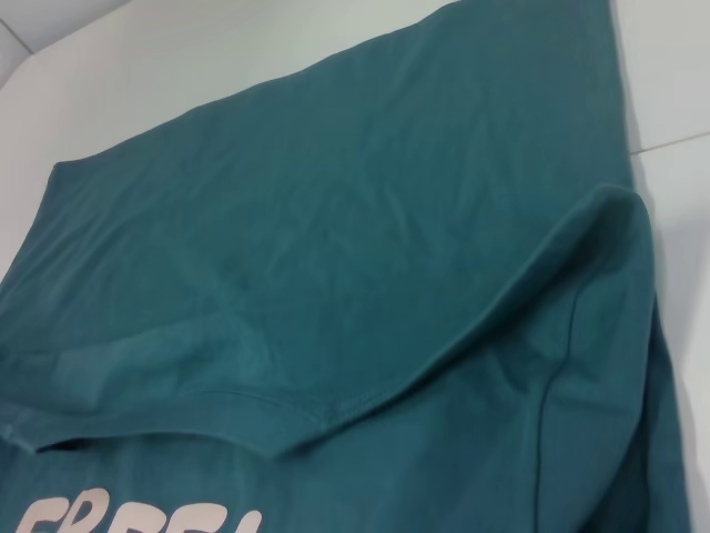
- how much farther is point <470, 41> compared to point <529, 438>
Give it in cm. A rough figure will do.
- 20cm
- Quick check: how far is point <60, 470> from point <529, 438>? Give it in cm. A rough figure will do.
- 28cm
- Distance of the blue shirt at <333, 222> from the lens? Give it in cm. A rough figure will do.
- 41cm
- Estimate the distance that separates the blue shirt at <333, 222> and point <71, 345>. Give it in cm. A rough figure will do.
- 21cm
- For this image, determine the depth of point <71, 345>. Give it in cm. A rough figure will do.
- 48cm
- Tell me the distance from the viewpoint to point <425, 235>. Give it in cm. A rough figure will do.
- 37cm
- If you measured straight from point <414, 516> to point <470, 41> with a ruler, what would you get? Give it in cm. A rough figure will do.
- 33cm
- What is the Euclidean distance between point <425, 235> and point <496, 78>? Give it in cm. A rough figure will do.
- 13cm
